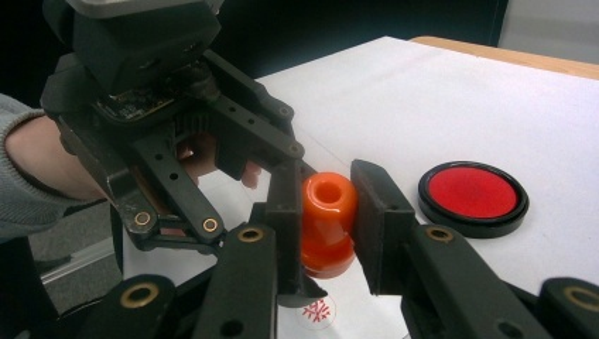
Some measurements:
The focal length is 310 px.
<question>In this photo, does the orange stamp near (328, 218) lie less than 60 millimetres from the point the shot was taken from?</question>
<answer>No</answer>
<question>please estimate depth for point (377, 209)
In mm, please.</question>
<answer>70 millimetres</answer>
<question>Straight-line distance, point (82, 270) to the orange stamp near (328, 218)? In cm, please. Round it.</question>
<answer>130 centimetres</answer>
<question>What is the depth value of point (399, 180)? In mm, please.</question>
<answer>258 millimetres</answer>
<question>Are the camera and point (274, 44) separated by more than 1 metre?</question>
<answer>No</answer>
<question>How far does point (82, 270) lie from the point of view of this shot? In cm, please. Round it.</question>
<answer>107 centimetres</answer>
